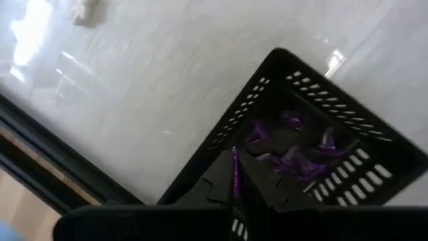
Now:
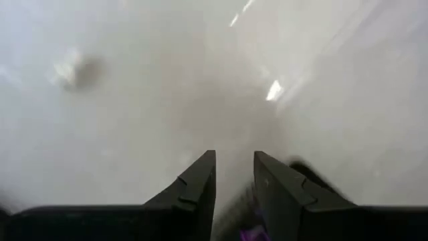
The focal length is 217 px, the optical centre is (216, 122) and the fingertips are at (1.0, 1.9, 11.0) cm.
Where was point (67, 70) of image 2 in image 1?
[81, 8]
